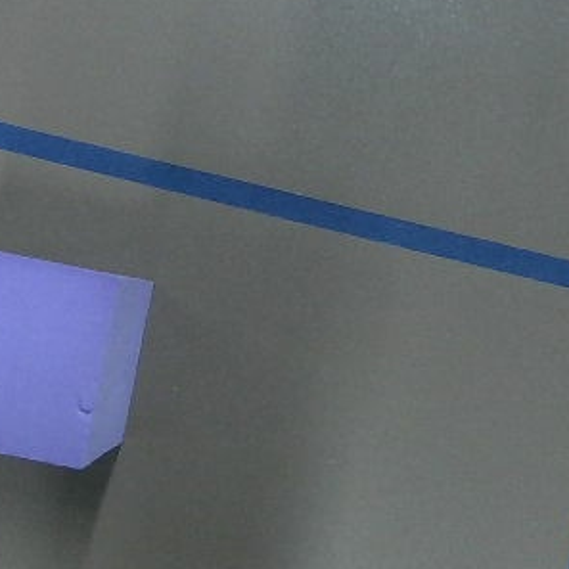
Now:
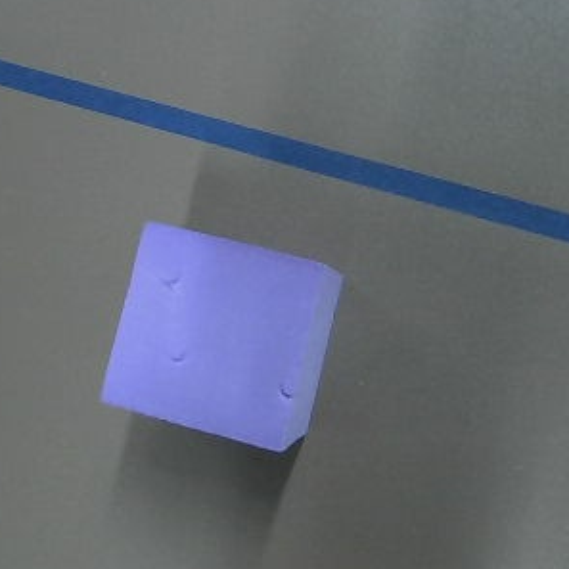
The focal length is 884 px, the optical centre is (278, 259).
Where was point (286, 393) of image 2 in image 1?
[85, 409]
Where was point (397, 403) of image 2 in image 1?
[212, 406]
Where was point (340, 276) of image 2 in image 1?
[149, 284]
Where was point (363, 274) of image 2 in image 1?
[173, 280]
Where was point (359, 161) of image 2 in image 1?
[165, 166]
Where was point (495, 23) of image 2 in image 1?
[293, 25]
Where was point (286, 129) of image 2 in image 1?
[90, 135]
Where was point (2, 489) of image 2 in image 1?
out of view
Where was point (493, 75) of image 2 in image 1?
[293, 77]
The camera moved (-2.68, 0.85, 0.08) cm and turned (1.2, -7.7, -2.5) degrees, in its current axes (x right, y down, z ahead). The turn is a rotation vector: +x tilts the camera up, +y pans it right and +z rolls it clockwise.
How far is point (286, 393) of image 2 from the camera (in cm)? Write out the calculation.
In image 1: (85, 409)
Lens distortion: small
Corrected for the turn = (85, 409) rotated by (-1.2, 7.7, 2.5) degrees = (200, 419)
Shift in x = 200 - 286 = -86 px
Pixels from centre = 200 - 278 = -78 px
Depth = (focal length * move right - pixels from centre * move ahead) / shift = (884 * (-2.68) - (-78) * 0.08) / (-86) = (-2369.12 - (-6.24)) / (-86) = -2362.88 / (-86) = 27.5 cm
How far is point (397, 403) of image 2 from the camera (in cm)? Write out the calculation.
In image 1: (212, 406)
Lens distortion: small
Corrected for the turn = (212, 406) rotated by (-1.2, 7.7, 2.5) degrees = (324, 424)
Shift in x = 324 - 397 = -73 px
Pixels from centre = 324 - 278 = 46 px
Depth = (focal length * move right - pixels from centre * move ahead) / shift = (884 * (-2.68) - 46 * 0.08) / (-73) = (-2369.12 - 3.68) / (-73) = -2372.8 / (-73) = 32.5 cm
